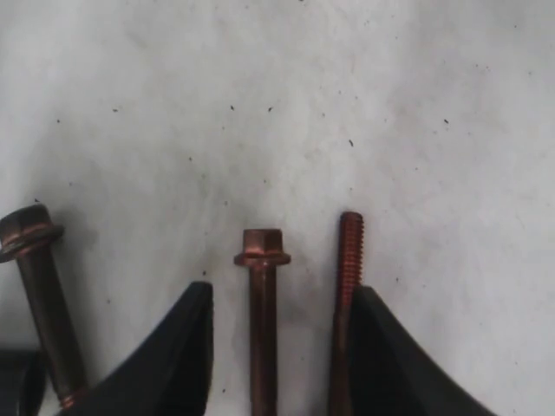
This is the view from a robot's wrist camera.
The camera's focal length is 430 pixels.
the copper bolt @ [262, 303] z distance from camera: 137 millimetres
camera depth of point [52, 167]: 134 millimetres
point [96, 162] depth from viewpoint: 137 millimetres
